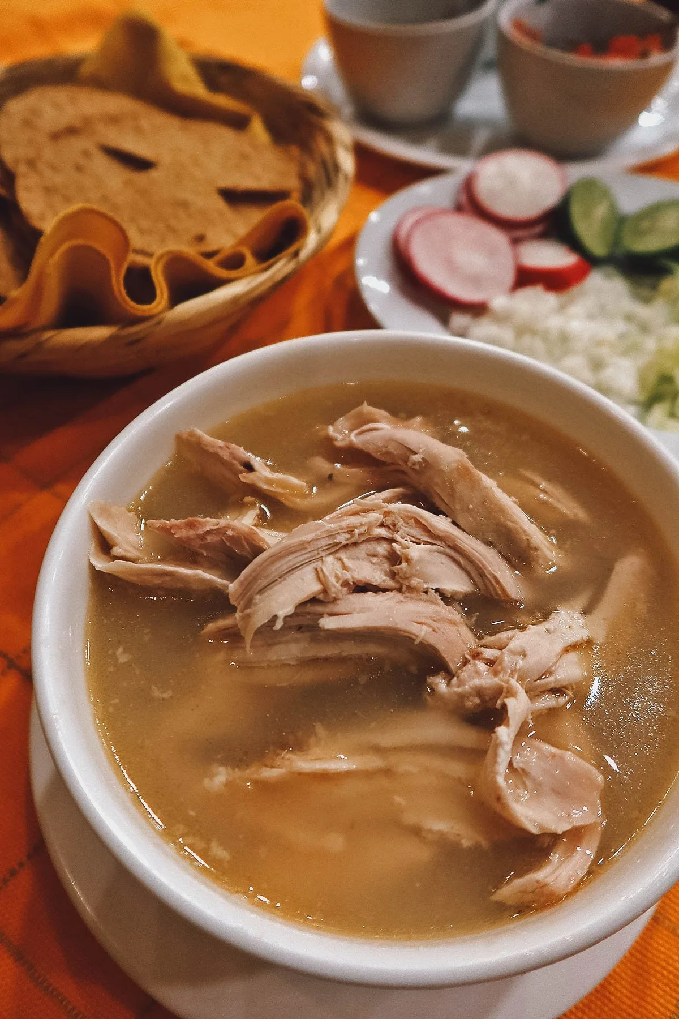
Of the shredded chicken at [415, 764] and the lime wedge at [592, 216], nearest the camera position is the shredded chicken.
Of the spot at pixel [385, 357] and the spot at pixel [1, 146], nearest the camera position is the spot at pixel [385, 357].
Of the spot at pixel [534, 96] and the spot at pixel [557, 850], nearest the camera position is the spot at pixel [557, 850].
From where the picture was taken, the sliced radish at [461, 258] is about 35.5 centimeters away.
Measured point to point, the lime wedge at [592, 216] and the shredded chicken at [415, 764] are 21.9 centimeters apart.
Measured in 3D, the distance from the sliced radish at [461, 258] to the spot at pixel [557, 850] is 20.0 centimeters.
